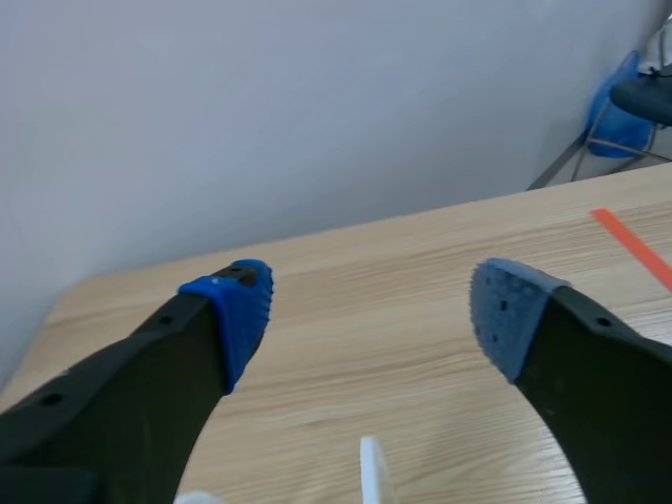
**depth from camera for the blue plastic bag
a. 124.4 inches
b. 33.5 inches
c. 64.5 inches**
c. 64.5 inches

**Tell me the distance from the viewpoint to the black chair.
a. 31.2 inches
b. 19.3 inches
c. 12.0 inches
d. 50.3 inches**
d. 50.3 inches

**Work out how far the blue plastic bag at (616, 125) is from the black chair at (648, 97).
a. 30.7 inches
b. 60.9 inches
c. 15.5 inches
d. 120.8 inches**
c. 15.5 inches

